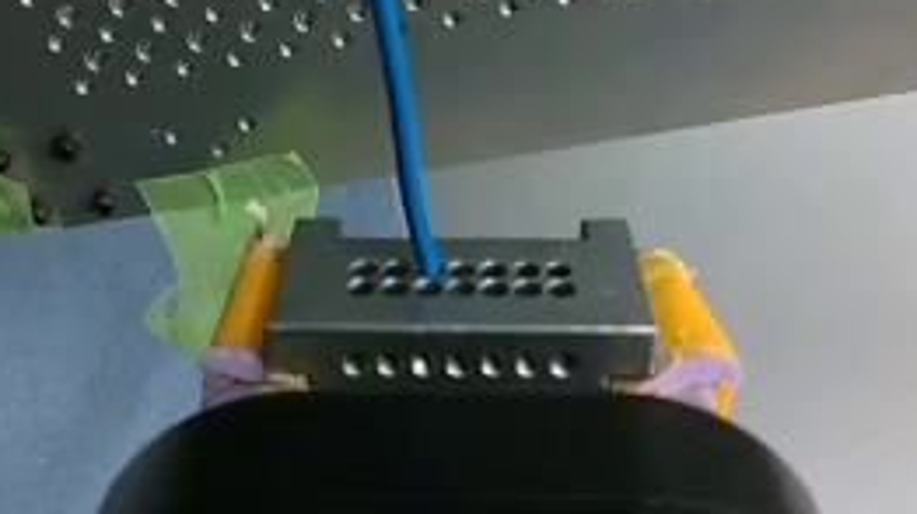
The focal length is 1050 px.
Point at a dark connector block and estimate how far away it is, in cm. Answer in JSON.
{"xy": [463, 323], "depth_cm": 10.8}
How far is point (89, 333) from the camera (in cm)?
57.7
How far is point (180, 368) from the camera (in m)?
0.586
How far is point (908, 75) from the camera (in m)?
0.370
